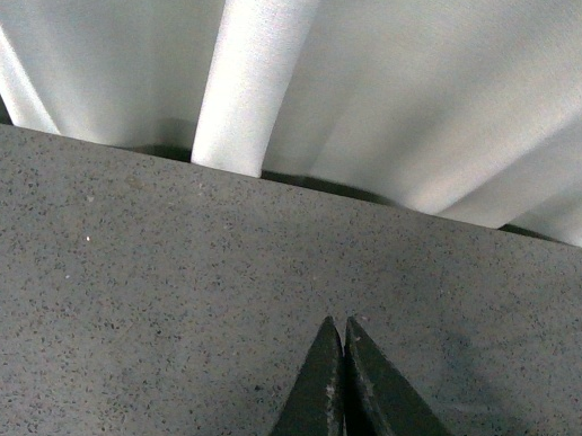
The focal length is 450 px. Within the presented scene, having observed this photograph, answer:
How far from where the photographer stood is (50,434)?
24.9cm

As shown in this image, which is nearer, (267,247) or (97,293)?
(97,293)

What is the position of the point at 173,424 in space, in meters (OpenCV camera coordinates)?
(-0.072, 0.126, 0.269)

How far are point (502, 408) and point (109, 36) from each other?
37.1 centimetres

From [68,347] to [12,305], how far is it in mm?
43

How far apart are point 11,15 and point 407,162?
29.1 centimetres

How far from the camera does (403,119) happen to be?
343 mm

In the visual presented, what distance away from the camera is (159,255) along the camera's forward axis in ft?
1.03

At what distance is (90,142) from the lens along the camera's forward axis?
0.34 m

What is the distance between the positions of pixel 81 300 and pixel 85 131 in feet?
0.40

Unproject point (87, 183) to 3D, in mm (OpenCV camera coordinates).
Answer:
(-145, -25, 322)

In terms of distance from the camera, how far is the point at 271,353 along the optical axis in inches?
11.99

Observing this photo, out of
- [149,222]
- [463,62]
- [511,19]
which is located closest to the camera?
[511,19]

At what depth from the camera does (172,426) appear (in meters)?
0.27

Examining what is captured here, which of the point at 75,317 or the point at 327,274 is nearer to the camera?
the point at 75,317

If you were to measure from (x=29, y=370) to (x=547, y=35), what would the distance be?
1.175 feet

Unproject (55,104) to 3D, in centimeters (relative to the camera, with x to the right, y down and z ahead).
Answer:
(-15.0, -7.3, 28.9)

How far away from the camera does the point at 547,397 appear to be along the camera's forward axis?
0.35 metres

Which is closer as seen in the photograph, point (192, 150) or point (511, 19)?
point (511, 19)

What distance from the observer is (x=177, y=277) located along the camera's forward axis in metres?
0.31

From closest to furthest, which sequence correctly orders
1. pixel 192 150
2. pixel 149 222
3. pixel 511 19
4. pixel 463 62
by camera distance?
pixel 511 19 < pixel 463 62 < pixel 149 222 < pixel 192 150

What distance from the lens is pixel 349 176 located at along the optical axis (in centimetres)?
41.2

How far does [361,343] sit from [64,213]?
0.916 ft
